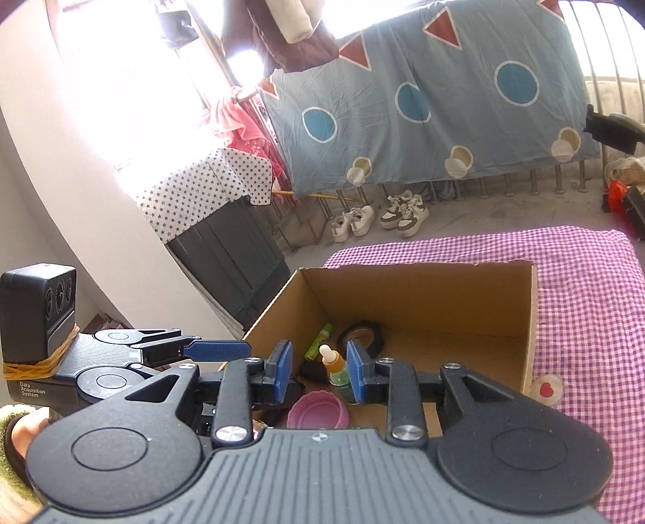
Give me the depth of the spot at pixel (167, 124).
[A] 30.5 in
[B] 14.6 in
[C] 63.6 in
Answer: [C]
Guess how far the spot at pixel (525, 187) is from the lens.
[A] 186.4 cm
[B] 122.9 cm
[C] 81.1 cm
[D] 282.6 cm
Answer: [B]
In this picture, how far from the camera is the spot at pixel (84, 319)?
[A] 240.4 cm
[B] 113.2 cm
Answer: [B]
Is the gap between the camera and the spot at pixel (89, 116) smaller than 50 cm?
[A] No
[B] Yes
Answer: [A]
